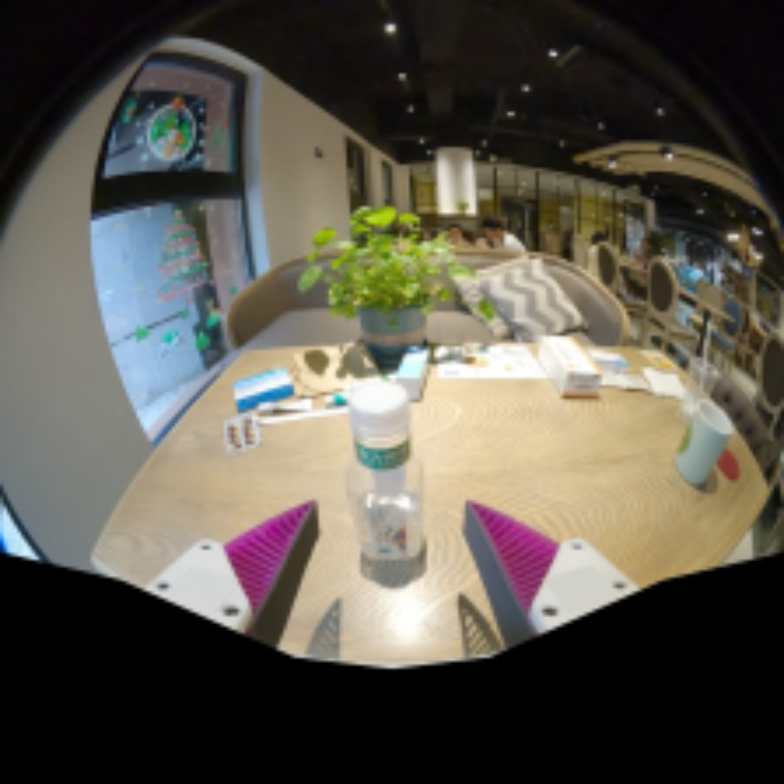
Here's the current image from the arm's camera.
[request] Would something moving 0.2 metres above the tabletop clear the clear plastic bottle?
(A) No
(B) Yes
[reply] (B) Yes
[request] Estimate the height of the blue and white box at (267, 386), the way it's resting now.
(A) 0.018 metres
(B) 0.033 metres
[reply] (B) 0.033 metres
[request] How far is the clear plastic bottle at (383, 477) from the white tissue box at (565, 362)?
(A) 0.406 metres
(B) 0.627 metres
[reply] (A) 0.406 metres
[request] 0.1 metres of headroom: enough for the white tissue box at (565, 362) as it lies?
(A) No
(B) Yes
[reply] (B) Yes
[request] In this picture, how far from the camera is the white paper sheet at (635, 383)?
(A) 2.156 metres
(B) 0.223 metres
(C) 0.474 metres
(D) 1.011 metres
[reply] (C) 0.474 metres
